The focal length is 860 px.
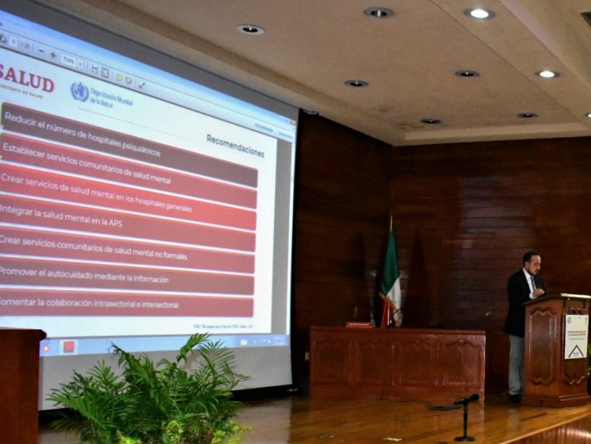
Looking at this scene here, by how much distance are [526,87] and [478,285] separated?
2.69 m

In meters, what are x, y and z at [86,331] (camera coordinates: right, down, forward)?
(-1.40, 0.73, 5.74)

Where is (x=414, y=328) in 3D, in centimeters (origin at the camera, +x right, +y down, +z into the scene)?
(112, 100, 807)

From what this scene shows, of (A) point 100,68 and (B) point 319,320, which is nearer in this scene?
(A) point 100,68

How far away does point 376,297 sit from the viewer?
9.60 meters

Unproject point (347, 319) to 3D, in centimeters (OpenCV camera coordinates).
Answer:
(54, 102, 903)

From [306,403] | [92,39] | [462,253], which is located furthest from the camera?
[462,253]

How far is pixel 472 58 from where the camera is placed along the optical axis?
674 cm

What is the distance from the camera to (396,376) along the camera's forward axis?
794cm

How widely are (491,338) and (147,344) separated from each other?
14.7ft

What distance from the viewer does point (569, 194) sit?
9.18 meters

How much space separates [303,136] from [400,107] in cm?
99

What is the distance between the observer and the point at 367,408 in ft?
23.2

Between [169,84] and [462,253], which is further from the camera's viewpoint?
[462,253]

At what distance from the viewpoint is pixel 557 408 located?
717 centimetres

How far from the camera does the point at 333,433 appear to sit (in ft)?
18.1

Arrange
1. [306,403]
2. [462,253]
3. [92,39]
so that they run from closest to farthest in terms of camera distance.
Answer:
[92,39]
[306,403]
[462,253]

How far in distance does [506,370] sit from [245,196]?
3.72m

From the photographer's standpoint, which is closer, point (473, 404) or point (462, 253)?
point (473, 404)

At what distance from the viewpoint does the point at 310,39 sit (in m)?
6.39

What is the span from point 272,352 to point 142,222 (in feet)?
6.95

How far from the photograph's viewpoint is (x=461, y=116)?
8.78m

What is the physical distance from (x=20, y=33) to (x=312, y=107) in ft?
11.3
